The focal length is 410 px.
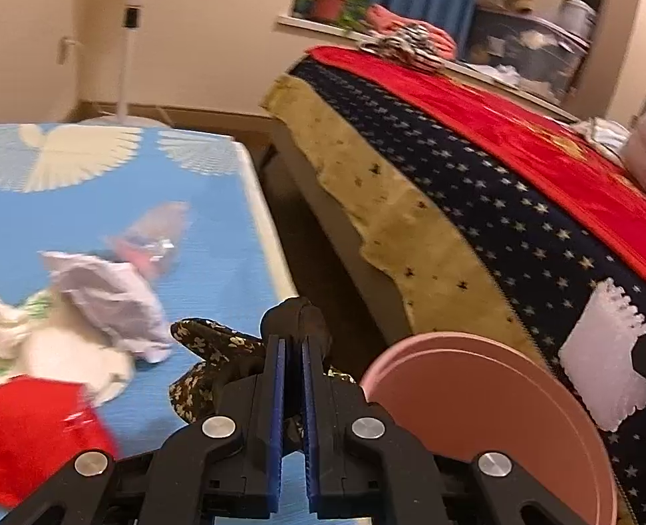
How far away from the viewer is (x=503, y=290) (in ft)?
1.335

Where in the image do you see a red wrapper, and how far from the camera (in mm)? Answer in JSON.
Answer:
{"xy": [38, 440], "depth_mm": 136}

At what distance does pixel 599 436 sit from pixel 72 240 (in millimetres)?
496

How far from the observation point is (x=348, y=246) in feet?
2.415

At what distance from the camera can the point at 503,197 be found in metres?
0.414

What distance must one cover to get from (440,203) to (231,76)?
124.5 cm

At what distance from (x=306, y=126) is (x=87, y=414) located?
88.8 centimetres

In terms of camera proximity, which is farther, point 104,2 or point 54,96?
point 104,2

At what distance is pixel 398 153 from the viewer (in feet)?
1.958

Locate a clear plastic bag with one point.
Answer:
(155, 237)

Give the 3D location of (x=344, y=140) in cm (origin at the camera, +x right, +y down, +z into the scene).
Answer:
(4.2, -23.1, 75.6)

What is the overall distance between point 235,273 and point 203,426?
0.816ft

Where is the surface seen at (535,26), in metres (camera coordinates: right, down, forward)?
(1.197, -1.266, 1.760)

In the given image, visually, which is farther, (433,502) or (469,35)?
(469,35)

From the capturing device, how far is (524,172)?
410 mm

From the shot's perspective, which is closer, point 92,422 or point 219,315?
point 92,422

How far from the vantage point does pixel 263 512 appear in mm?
63

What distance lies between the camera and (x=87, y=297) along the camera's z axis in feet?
0.662

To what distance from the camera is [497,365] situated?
1.162 feet
